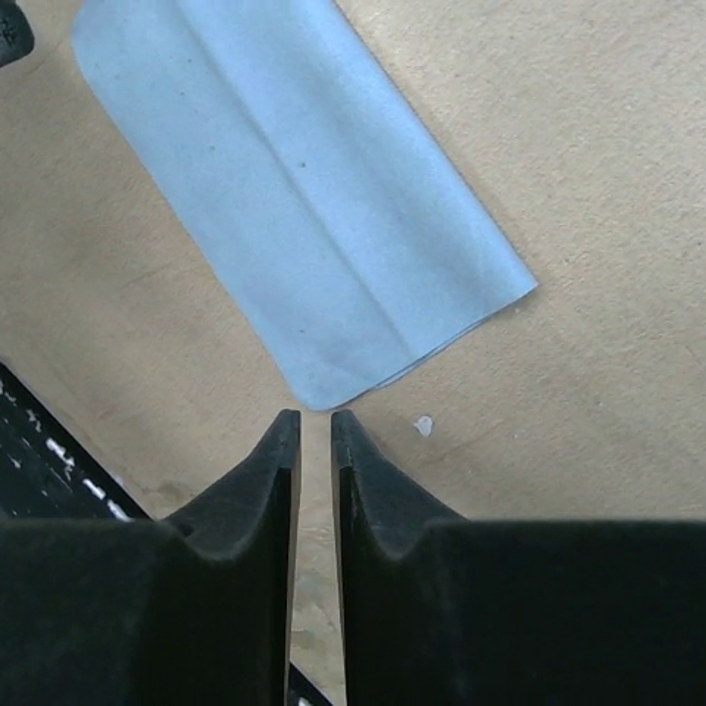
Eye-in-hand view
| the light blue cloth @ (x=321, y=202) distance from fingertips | 5.9 cm |
